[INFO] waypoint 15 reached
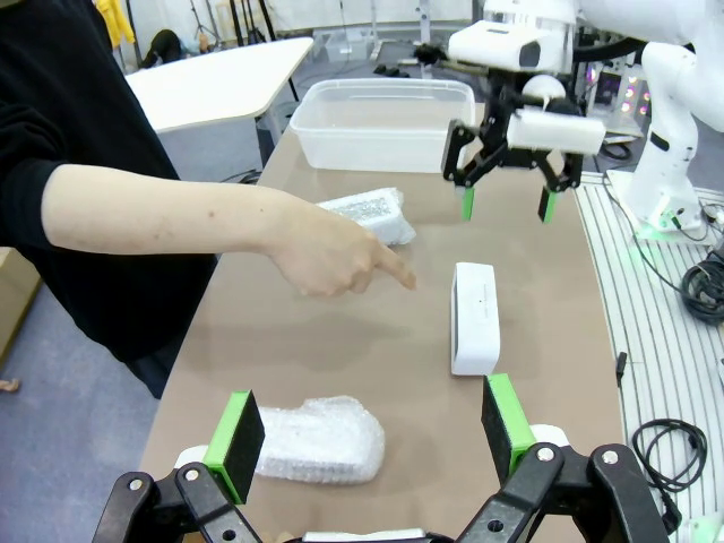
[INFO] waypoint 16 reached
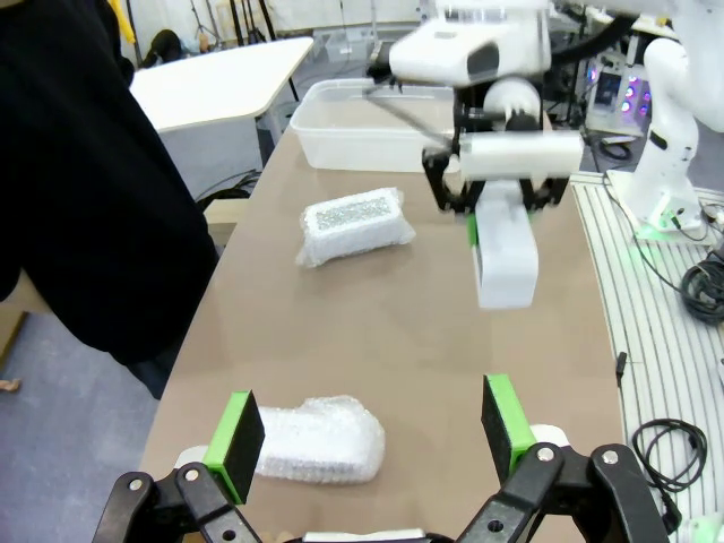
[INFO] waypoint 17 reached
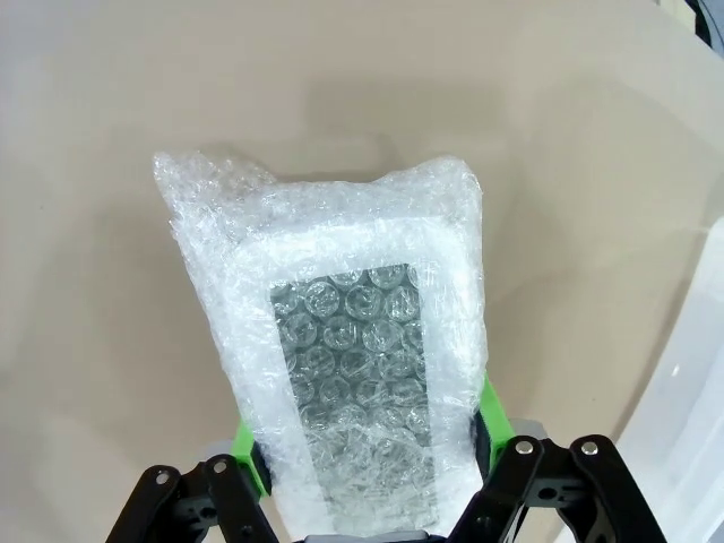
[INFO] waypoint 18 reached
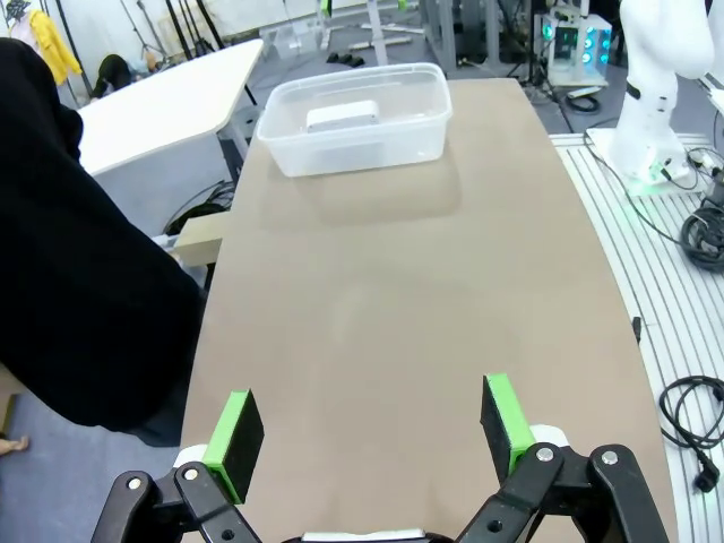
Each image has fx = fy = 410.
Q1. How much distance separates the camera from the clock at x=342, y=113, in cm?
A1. 70.1

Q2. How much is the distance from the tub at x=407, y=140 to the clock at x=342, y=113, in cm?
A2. 14.4

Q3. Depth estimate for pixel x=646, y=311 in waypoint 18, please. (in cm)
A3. 59.9

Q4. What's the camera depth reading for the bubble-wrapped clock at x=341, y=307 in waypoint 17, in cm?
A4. 10.4

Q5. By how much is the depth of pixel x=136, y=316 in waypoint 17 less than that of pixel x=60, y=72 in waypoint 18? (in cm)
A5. 225.9

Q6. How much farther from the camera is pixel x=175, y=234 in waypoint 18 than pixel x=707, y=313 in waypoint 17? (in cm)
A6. 192.9

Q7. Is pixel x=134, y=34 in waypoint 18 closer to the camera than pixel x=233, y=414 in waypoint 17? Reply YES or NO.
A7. NO

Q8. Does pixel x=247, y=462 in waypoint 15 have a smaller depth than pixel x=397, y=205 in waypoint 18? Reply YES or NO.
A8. YES

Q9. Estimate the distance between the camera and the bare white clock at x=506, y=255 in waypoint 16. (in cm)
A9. 32.5

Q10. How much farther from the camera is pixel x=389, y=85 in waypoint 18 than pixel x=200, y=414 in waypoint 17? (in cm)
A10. 57.5

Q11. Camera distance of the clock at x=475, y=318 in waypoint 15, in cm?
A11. 45.6

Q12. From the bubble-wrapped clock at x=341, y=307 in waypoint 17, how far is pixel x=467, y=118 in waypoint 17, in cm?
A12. 9.6

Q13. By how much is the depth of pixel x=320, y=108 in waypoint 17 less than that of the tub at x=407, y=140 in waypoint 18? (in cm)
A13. 50.0

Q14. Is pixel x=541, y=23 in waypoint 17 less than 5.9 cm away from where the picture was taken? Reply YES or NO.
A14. NO

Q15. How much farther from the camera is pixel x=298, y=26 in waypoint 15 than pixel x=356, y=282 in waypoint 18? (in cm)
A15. 315.5

